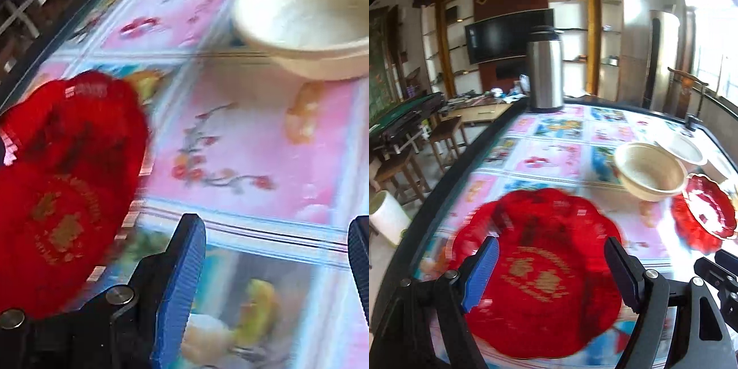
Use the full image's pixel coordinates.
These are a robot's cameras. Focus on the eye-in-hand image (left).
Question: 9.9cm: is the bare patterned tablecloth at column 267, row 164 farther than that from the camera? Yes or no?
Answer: yes

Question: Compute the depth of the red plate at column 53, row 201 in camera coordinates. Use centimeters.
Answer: 28.6cm

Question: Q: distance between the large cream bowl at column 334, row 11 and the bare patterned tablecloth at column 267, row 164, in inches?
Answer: 6.2in

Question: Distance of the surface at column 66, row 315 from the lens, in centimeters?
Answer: 8.5cm

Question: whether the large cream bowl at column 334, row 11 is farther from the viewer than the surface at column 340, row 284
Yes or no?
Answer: yes

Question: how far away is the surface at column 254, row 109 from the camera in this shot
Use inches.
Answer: 10.0in

